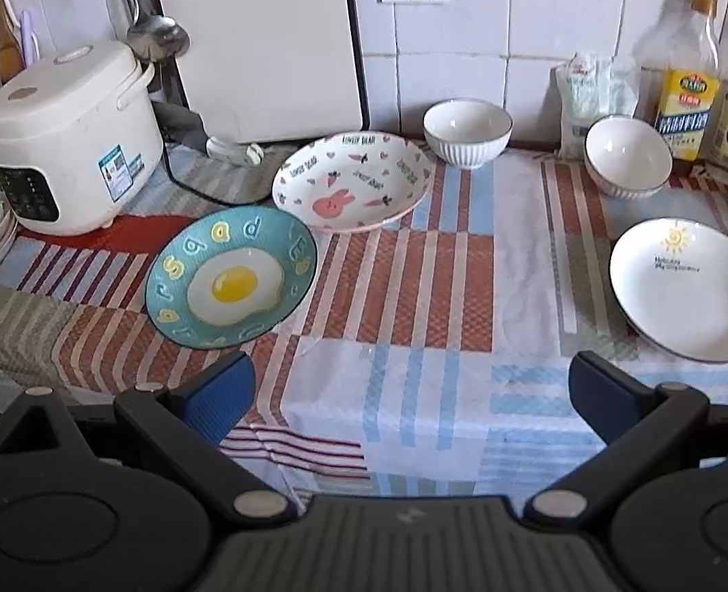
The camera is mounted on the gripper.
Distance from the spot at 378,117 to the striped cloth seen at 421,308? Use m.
0.34 m.

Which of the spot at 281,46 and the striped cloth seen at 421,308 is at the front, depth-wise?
The striped cloth seen at 421,308.

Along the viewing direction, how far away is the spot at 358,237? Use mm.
585 mm.

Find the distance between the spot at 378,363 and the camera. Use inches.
19 in.

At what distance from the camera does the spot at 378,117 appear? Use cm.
71 cm.

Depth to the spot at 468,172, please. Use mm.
643 mm.

